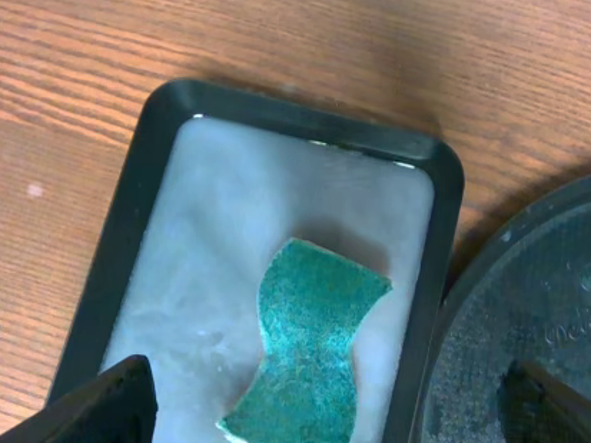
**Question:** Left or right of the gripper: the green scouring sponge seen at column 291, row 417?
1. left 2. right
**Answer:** 1. left

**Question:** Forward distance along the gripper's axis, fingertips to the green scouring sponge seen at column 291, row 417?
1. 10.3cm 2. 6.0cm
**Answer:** 1. 10.3cm

